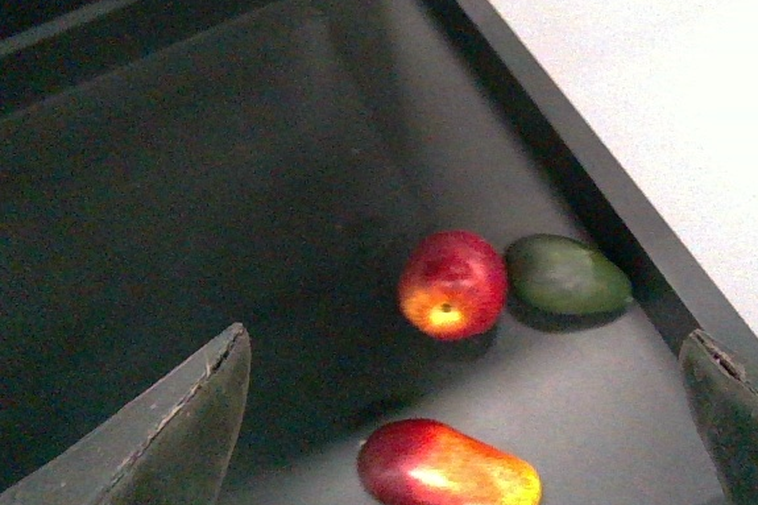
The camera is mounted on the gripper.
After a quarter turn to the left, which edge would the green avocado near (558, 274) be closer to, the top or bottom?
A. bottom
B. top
B.
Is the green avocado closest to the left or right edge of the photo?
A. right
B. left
A.
